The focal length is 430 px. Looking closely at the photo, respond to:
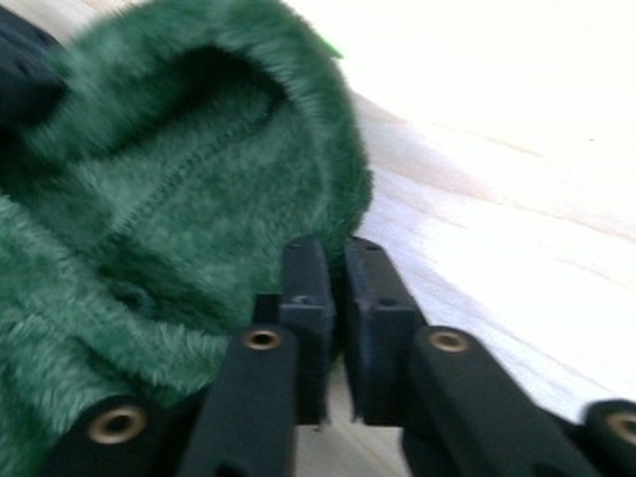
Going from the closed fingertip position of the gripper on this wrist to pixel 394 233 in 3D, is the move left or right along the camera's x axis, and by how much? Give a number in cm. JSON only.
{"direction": "right", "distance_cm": 2.3}

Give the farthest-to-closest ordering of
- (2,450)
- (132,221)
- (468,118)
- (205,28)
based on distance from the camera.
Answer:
(468,118) → (132,221) → (205,28) → (2,450)

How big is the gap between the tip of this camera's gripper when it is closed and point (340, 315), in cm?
2.1

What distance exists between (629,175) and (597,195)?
1.2 centimetres

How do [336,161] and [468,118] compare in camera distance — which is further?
[468,118]

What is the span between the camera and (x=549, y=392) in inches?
4.55

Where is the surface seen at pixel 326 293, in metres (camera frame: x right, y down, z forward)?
(0.001, 0.010, 0.079)

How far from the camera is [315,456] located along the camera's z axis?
0.11m

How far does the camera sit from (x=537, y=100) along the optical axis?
15.0 centimetres

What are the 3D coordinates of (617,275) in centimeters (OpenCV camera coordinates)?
(8.3, 1.0, 12.6)

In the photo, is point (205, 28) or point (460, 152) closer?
point (205, 28)

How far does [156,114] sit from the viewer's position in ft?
0.42

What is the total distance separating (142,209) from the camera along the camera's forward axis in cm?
12.8

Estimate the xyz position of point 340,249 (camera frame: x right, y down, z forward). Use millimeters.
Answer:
(5, 3, 103)

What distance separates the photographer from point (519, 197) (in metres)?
0.14

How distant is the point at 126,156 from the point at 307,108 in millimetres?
70

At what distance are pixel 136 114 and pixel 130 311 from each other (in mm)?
58

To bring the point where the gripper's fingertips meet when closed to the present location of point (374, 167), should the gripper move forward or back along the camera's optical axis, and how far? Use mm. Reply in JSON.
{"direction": "forward", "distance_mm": 32}

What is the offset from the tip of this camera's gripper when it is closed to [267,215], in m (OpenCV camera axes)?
(-0.015, -0.013, 0.009)

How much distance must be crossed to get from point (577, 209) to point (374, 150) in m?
0.06

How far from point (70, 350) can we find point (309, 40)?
0.298 feet

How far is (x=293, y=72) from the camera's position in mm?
100

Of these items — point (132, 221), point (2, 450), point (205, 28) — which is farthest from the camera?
point (132, 221)

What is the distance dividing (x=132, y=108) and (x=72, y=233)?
0.04 meters

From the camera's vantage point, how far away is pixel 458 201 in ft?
0.45

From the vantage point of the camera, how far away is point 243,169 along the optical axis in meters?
0.13

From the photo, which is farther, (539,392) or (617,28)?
(617,28)
